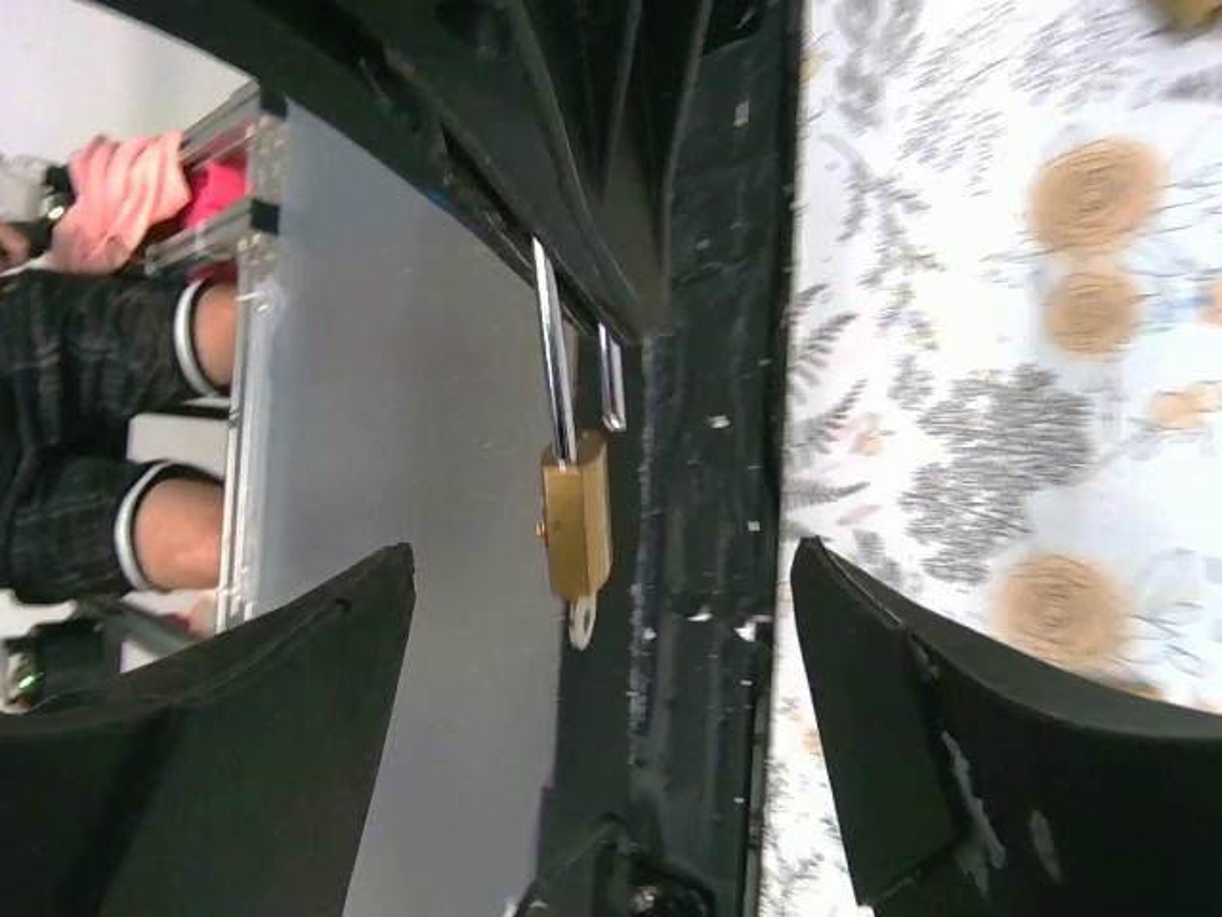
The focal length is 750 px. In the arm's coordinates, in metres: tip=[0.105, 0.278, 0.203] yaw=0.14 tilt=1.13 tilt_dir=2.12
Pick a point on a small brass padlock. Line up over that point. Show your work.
Small brass padlock: pixel (575, 530)
Going straight down, the gripper lands at: (604, 563)
Offset right in the image ≈ 0.002 m
Offset up in the image ≈ 0.006 m
Image right, in the arm's axes = (cos(yaw), sin(yaw)) = (cos(0.14), sin(0.14)) = (0.990, 0.140)
Image up, in the arm's axes = (-sin(yaw), cos(yaw)) = (-0.140, 0.990)
Move = offset right * image right + offset up * image up = 0.002 * (0.990, 0.140) + 0.006 * (-0.140, 0.990) = (0.001, 0.006) m
New position = tip + move = (0.105, 0.278) + (0.001, 0.006) = (0.106, 0.284) m
Length of the move = sqrt(0.001^2 + 0.006^2) = 0.006 m
Lined up before the move (within 0.02 m)? 0.006 < 0.02, so yes
